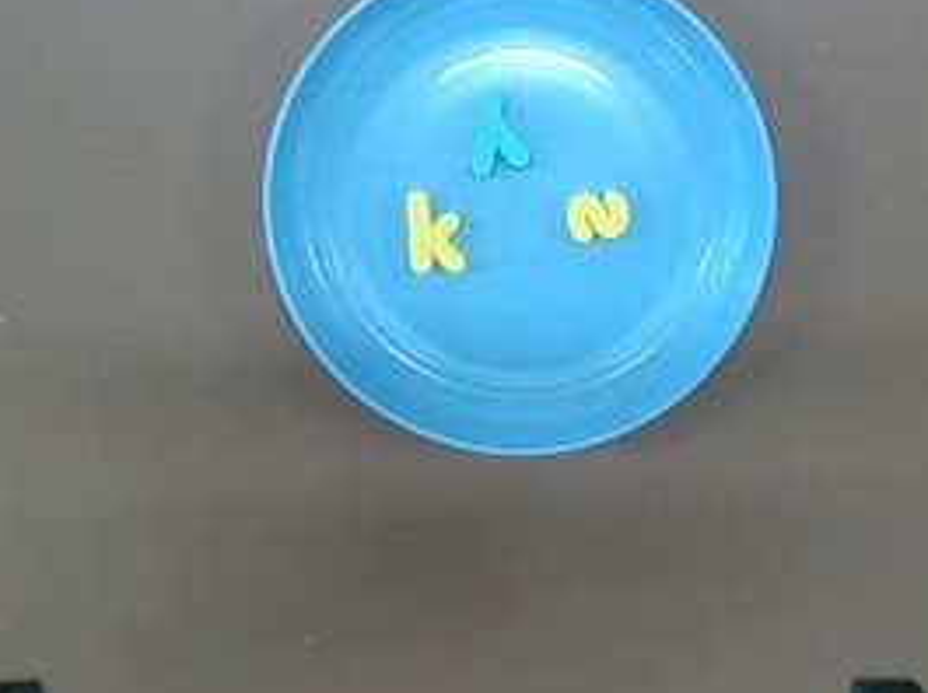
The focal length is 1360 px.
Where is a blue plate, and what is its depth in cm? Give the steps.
Pixel: (516, 166)
Opposite edges: (264, 201), (775, 201)
Apparent size = 775 - 264 = 511 px
Actual size ≈ 19.8 cm
Depth = focal length · actual size / apparent size = 1360 · 19.8 / 511 = 52.7 cm
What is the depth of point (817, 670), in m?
0.572
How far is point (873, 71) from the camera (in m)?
0.546
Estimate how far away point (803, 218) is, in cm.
55.2
